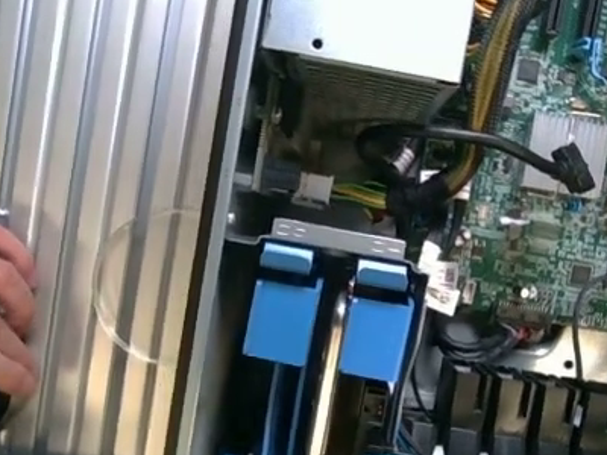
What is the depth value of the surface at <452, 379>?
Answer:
10.4 inches
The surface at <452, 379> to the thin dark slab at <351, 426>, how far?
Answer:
3.1 inches
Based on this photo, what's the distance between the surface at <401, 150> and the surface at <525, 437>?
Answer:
6.5 inches
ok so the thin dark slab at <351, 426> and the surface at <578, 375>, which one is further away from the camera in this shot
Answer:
The surface at <578, 375>
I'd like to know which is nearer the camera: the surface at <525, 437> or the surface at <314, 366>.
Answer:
The surface at <314, 366>
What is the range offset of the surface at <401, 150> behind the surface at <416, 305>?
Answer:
5.4 inches
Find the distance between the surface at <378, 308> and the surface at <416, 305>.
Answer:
0.5 inches
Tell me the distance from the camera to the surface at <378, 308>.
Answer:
7.8 inches
